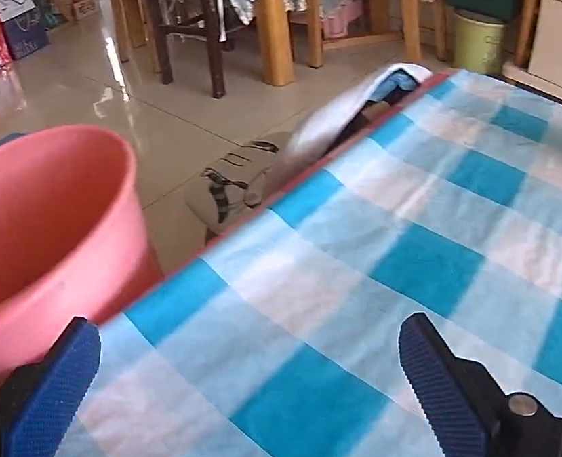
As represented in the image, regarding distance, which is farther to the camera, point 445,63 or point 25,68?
point 25,68

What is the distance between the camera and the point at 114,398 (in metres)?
0.189

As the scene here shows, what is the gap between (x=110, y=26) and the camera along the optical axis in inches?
100.37

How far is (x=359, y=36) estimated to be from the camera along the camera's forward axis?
66.40 inches

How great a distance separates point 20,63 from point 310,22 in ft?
7.158

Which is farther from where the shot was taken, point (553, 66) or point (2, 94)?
point (2, 94)

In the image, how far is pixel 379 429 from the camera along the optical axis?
0.174 metres

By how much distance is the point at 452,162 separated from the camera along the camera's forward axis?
0.314m

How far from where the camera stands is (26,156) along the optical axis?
1.030 feet

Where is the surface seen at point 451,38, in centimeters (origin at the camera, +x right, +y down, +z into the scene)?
(70.2, -75.2, 146.1)

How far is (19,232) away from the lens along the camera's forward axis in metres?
0.333

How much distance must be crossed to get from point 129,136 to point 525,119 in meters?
1.252

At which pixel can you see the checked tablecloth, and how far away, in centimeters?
(386,303), 22.6 centimeters

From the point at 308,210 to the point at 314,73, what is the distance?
1.366 meters

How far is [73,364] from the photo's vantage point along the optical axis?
8.9cm

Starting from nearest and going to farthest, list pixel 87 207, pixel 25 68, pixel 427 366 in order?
pixel 427 366 → pixel 87 207 → pixel 25 68

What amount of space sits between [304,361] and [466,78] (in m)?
0.384

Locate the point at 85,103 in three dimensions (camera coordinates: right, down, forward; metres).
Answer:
(-0.847, -0.540, 1.613)
